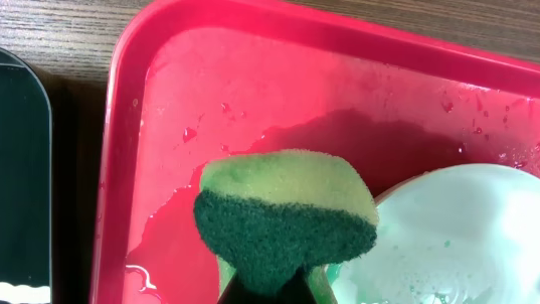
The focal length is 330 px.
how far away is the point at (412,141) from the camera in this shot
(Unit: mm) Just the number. 195
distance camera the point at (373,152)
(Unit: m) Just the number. 0.193
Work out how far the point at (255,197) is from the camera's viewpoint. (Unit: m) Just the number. 0.079
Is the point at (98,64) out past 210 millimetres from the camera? No.
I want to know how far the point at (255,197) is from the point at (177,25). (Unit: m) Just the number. 0.119
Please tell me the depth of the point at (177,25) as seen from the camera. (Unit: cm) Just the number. 16.3
